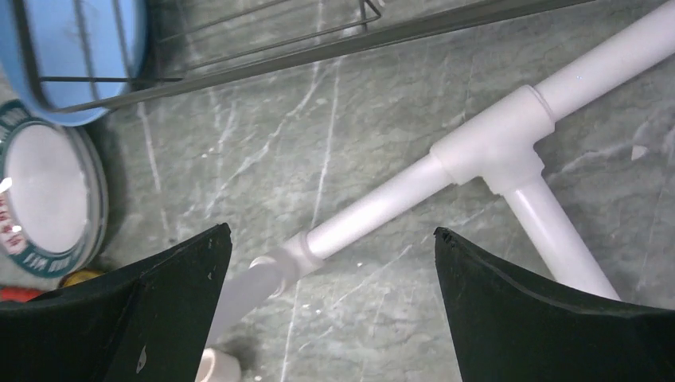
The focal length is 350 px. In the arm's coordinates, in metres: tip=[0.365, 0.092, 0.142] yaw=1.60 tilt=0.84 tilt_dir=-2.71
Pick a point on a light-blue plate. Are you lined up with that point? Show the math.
Light-blue plate: at (57, 44)
Where the gripper would land if lowered straight down: (393, 201)
Offset right in the image ≈ -0.351 m
Offset up in the image ≈ 0.142 m
Image right, in the arm's axes = (cos(yaw), sin(yaw)) = (cos(1.60), sin(1.60)) = (-0.029, 1.000)
Image up, in the arm's axes = (-sin(yaw), cos(yaw)) = (-1.000, -0.029)
Move = offset right × image right + offset up × image up = -0.351 × (-0.029, 1.000) + 0.142 × (-1.000, -0.029) = (-0.132, -0.355) m
Goal = tip + move = (0.365, 0.092) + (-0.132, -0.355) = (0.233, -0.263) m
Length of the move = √((-0.132)² + (-0.355)²) = 0.379 m
Lined up (within 0.02 m)? 0.379 ≥ 0.02, so no
